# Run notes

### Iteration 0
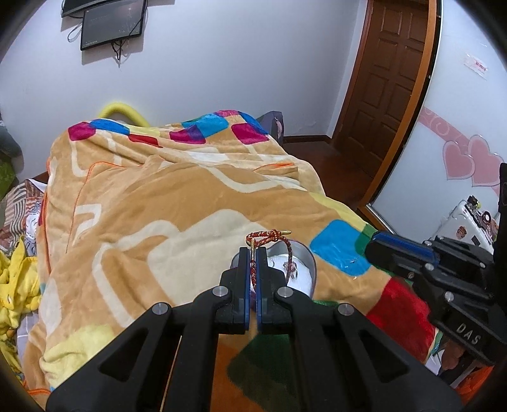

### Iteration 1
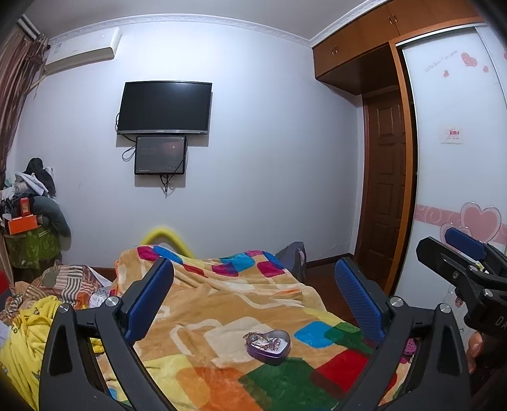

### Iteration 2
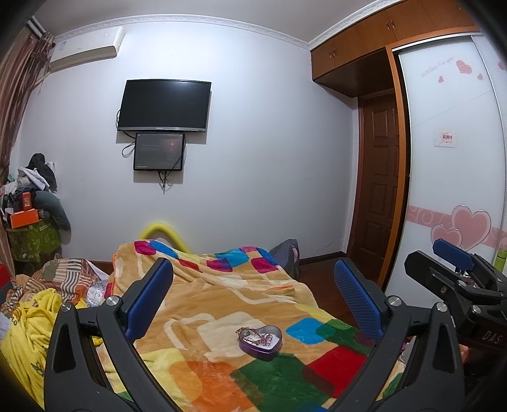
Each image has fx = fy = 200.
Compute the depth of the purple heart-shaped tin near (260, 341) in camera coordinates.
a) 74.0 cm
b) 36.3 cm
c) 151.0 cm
b)
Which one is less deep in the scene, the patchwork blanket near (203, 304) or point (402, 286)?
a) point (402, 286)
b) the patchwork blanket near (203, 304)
b)
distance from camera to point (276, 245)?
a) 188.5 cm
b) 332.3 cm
a)
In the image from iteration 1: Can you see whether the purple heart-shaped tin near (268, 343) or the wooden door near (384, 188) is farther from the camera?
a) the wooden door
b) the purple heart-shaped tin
a)
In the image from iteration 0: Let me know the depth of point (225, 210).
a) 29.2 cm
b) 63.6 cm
a)
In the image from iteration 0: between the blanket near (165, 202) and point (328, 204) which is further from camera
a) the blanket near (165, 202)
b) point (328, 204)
b)
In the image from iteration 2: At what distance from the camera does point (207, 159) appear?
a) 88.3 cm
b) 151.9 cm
b)
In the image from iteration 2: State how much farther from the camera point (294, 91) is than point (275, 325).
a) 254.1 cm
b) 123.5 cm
b)
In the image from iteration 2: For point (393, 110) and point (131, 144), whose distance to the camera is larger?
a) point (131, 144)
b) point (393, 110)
b)
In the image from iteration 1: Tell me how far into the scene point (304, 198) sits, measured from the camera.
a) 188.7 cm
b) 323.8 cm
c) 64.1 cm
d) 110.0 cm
a)
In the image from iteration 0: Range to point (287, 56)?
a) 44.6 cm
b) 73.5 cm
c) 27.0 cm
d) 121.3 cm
d)
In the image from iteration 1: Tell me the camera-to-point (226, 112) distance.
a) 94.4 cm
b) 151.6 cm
b)
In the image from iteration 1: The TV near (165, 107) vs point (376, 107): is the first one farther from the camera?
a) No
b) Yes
a)
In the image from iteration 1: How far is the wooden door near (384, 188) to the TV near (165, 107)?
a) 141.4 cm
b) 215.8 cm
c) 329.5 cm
b)
